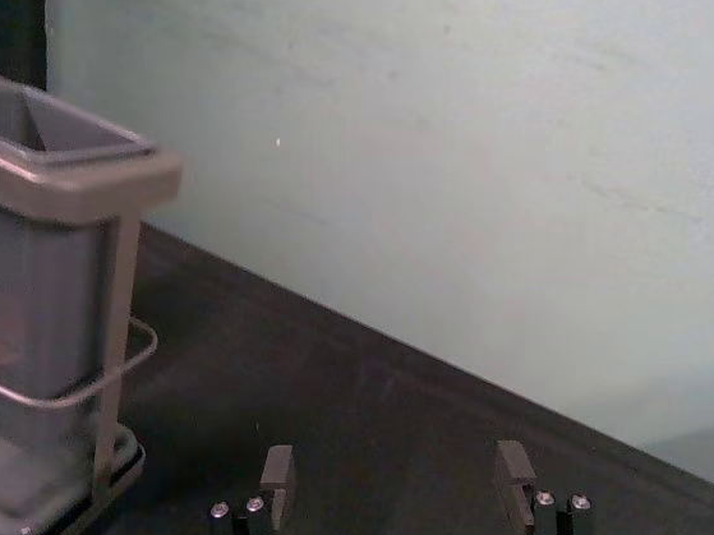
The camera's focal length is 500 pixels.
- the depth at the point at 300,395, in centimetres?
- Maybe 34.3 cm.
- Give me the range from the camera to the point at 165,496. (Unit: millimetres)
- That's 257 mm.
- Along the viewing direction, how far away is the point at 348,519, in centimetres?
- It's about 27.0 cm away.
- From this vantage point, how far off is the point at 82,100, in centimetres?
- About 82.2 cm.
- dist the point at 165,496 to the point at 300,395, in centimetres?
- My estimate is 11.0 cm.
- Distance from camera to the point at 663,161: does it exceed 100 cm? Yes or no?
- No.
